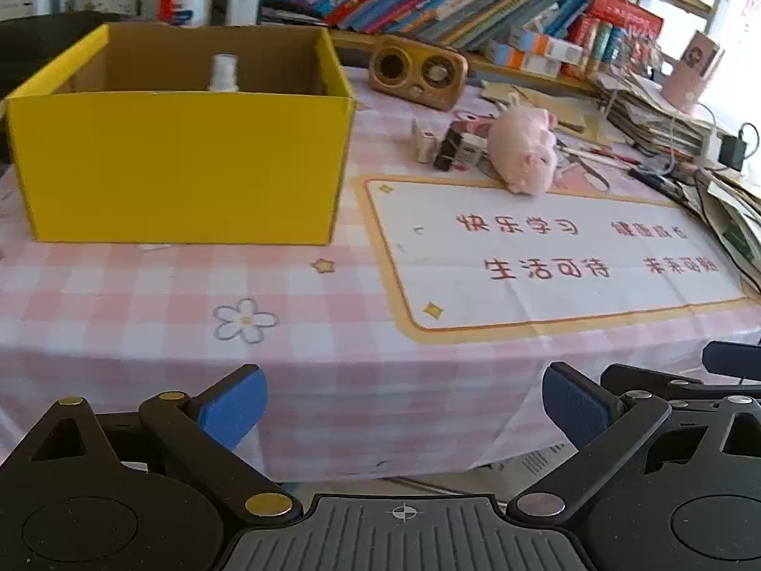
(1) which of the yellow cardboard box @ (182, 164) and the wooden radio @ (418, 71) does the camera see from farther away
Solution: the wooden radio
(2) I'm wondering whether the pink plush pig @ (524, 151) is less wide than 5cm.
Solution: no
(3) camera to the white bottle @ (223, 74) distance pls
Solution: 30cm
